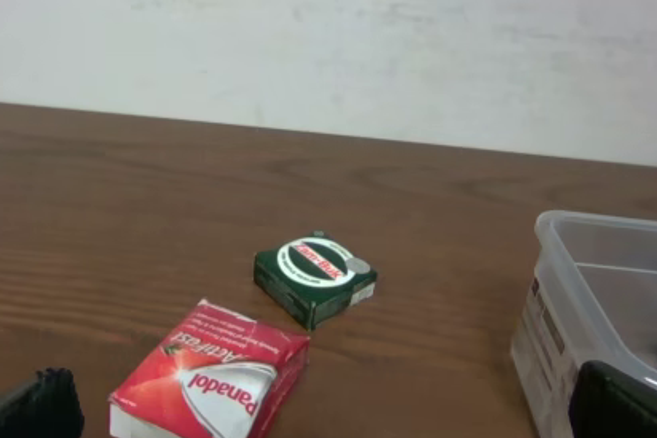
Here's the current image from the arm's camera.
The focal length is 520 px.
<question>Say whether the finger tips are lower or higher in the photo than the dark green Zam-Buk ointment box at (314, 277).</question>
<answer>In the photo, the finger tips appear lower than the dark green Zam-Buk ointment box at (314, 277).</answer>
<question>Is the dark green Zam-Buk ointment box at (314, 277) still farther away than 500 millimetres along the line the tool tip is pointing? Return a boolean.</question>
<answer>false</answer>
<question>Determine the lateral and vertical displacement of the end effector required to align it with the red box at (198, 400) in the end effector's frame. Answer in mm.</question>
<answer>The in-plane displacement from the gripper axis to the red box at (198, 400) amounts to 54 millimetres left and 118 millimetres down.</answer>
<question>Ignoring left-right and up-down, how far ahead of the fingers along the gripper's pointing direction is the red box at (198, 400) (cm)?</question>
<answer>Roughly 11.0 centimetres ahead of the tips.</answer>
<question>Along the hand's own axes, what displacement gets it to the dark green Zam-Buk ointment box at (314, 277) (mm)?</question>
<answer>Shift 1 millimetre right, 122 millimetres down and 221 millimetres forward.</answer>
